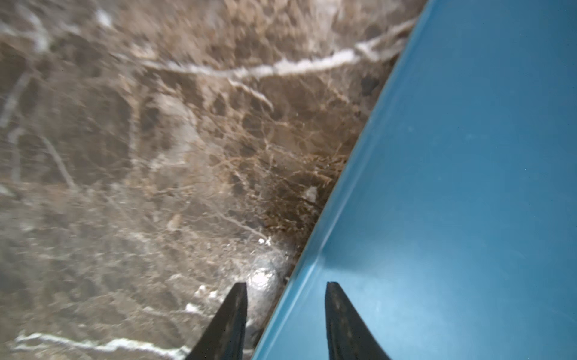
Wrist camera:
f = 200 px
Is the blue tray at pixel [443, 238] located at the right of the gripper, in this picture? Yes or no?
Yes.
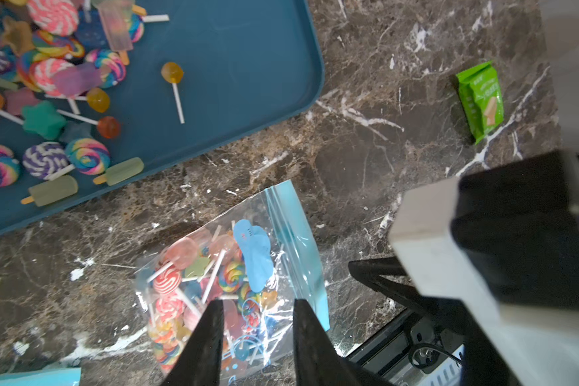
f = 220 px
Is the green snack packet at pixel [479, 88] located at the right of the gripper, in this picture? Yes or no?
Yes.
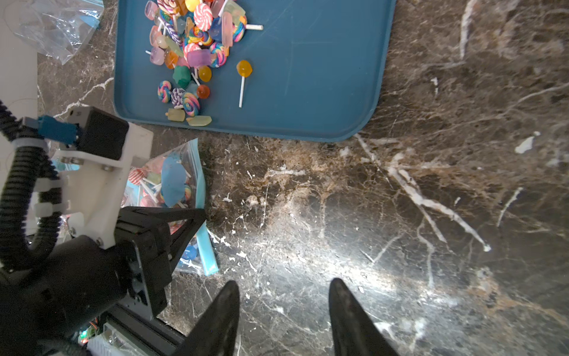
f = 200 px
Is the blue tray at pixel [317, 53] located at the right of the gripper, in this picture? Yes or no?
Yes.
